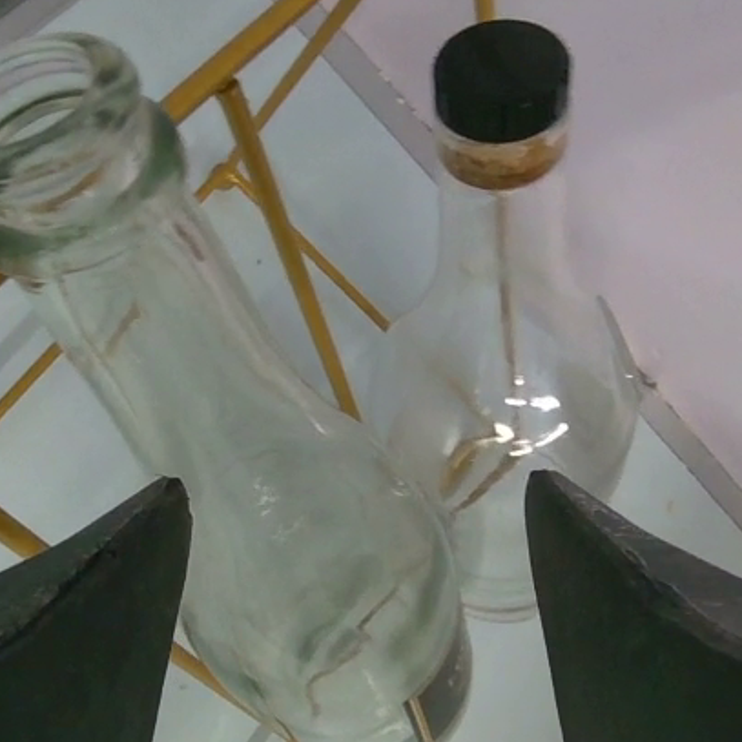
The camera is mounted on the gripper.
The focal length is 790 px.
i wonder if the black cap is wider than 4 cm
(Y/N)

N

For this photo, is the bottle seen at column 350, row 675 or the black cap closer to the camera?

black cap

